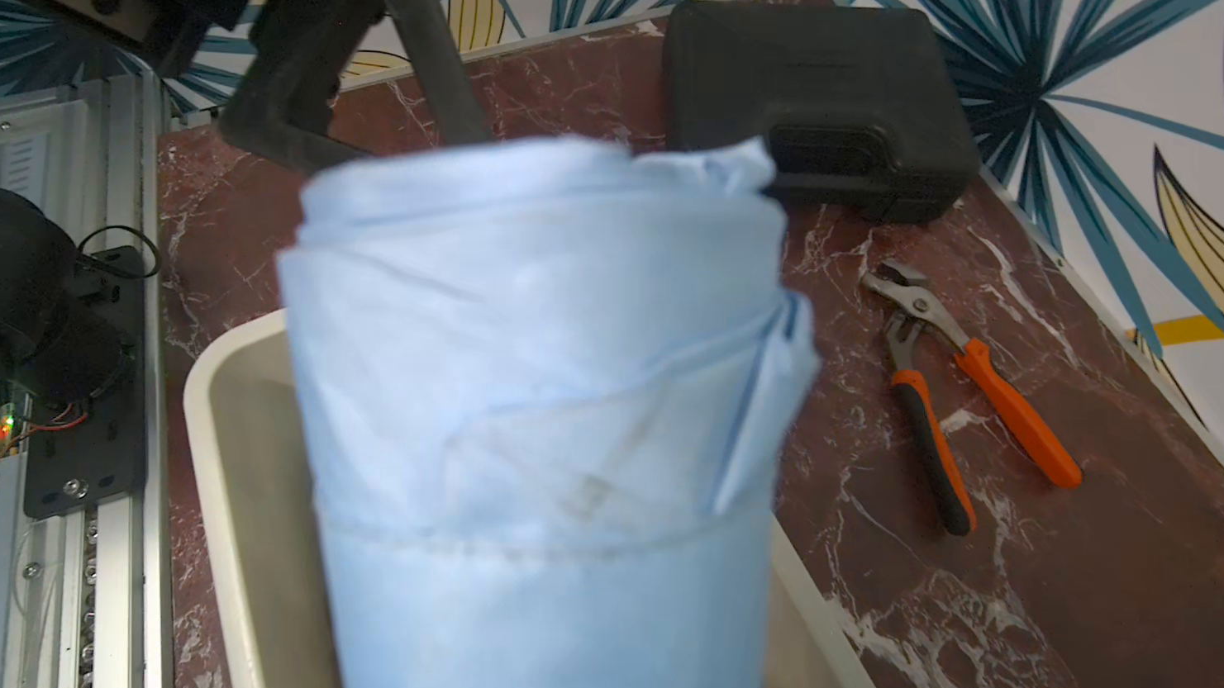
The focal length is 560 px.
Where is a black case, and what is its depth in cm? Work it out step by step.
Pixel: (821, 78)
Edges: (667, 102), (966, 119)
Size in pixels = √((966 - 667)² + (119 - 102)²) = 299 px
Actual size ≈ 23.7 cm
Distance = focal length · actual size / size in pixels = 560 · 23.7 / 299 = 44.4 cm
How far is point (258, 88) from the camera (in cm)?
13.7
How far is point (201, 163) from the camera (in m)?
0.51
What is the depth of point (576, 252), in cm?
4.6
